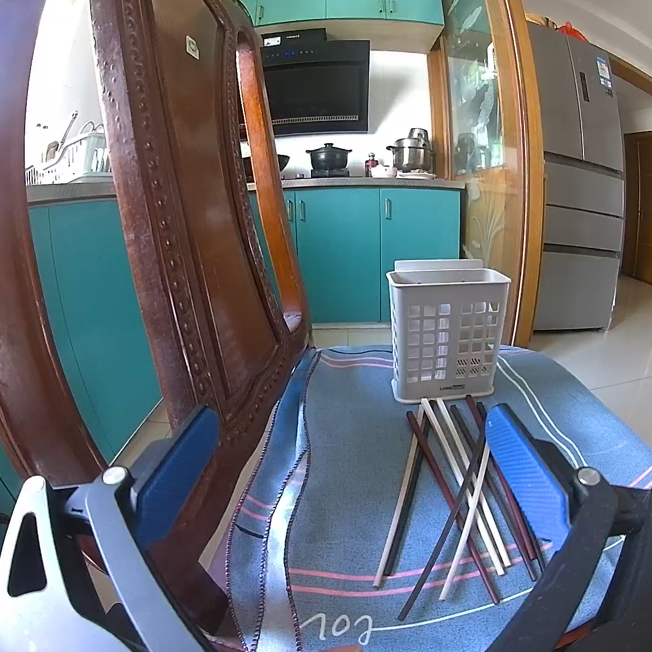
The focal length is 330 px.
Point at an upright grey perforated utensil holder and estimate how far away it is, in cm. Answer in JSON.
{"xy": [445, 337], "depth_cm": 34.5}
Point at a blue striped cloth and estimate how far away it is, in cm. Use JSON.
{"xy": [342, 442], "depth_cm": 32.5}
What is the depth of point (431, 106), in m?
1.732
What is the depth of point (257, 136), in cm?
35.5
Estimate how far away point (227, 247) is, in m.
0.259
